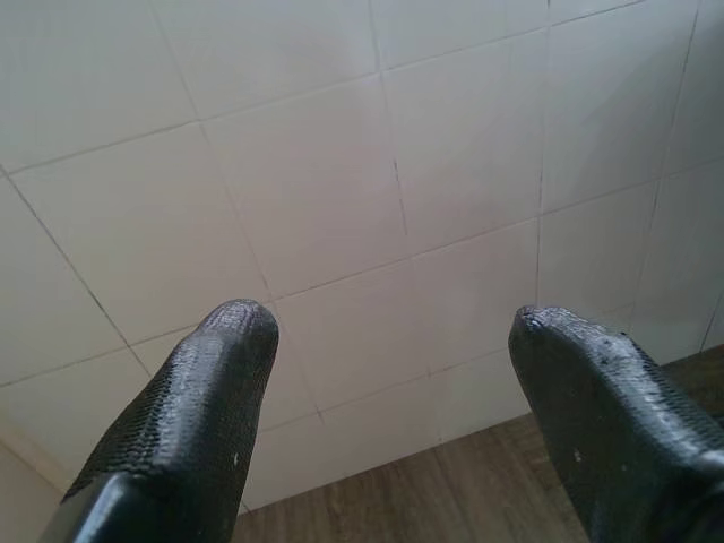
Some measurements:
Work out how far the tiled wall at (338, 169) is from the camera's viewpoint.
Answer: ~54.3 cm
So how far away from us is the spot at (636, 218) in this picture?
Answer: ~72.4 cm
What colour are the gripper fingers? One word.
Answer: Black
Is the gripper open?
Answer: Yes, its fingers are apart.
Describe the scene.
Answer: Two dark, textured gripper fingers reach up from the bottom of the view with nothing between them. Behind them is a pale tiled wall with thin dark grout lines, seen at a tilt. A brown wood-look floor meets the wall along the bottom right.
